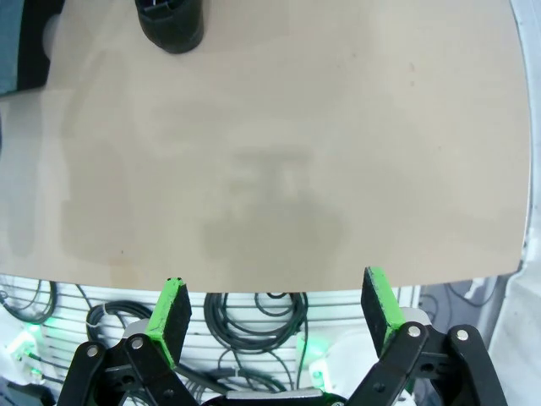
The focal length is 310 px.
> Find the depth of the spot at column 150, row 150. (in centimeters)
34.8 centimeters
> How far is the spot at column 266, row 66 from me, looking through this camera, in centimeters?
33.3 centimeters
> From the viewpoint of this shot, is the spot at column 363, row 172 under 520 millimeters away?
yes
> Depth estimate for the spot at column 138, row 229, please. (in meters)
0.363 meters
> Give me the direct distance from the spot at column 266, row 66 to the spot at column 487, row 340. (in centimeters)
183.8 centimeters
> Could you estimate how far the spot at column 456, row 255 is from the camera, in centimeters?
37.1 centimeters
